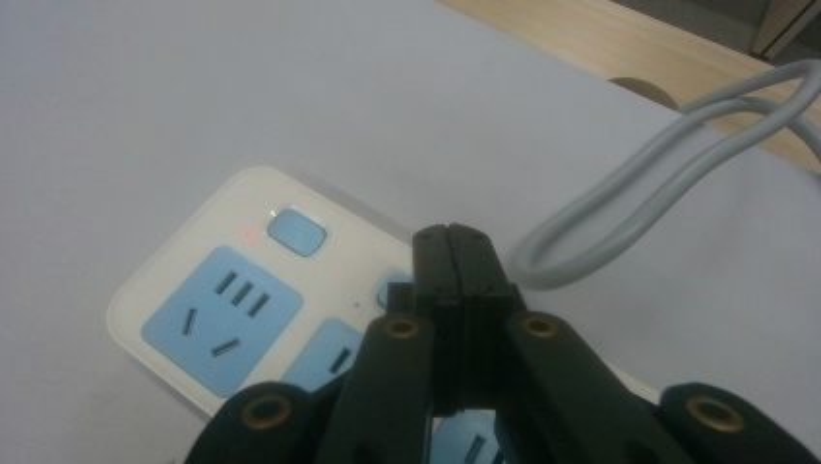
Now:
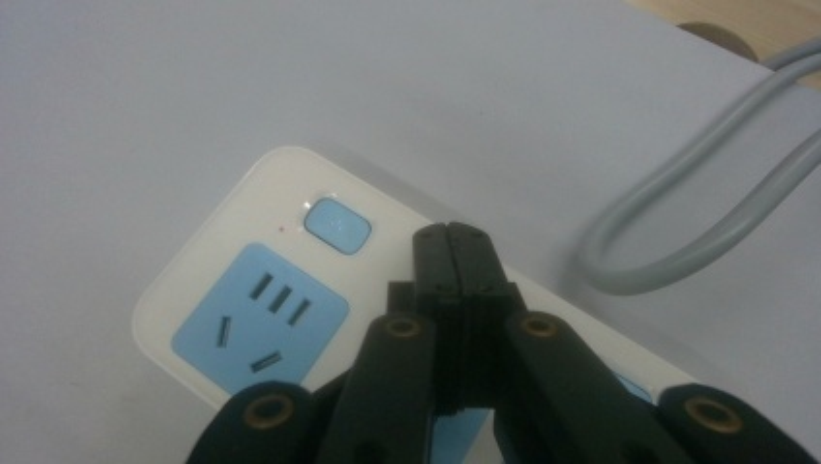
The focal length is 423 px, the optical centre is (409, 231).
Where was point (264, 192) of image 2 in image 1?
[234, 204]
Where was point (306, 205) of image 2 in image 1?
[272, 214]
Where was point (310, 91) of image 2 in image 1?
[284, 127]
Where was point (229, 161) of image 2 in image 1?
[207, 185]
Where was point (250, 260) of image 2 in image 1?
[218, 260]
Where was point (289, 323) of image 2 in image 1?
[249, 314]
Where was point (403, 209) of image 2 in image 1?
[356, 220]
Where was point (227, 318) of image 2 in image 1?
[194, 309]
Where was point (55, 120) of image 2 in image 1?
[52, 149]
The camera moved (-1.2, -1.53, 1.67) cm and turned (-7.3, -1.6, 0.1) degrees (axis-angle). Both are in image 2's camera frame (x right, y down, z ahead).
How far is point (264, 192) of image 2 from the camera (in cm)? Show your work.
Match in image 1: (234, 204)
Lens distortion: small
Without the rotation = (234, 204) rotated by (7.3, 1.6, -0.1) degrees = (245, 150)
Parallax in y = 150 - 192 = -42 px
Pixels from centre = 150 - 231 = -81 px
Depth = (focal length · move down - pixels from centre · move ahead) / parallax = (423 · (-1.53) - (-81) · 1.67) / (-42) = (-647.19 - (-135.27)) / (-42) = -511.92 / (-42) = 12.2 cm
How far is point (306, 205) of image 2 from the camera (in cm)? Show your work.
Match in image 1: (272, 214)
Lens distortion: small
Without the rotation = (272, 214) rotated by (7.3, 1.6, -0.1) degrees = (283, 160)
Parallax in y = 160 - 205 = -45 px
Pixels from centre = 160 - 231 = -71 px
Depth = (focal length · move down - pixels from centre · move ahead) / parallax = (423 · (-1.53) - (-71) · 1.67) / (-45) = (-647.19 - (-118.57)) / (-45) = -528.62 / (-45) = 11.7 cm
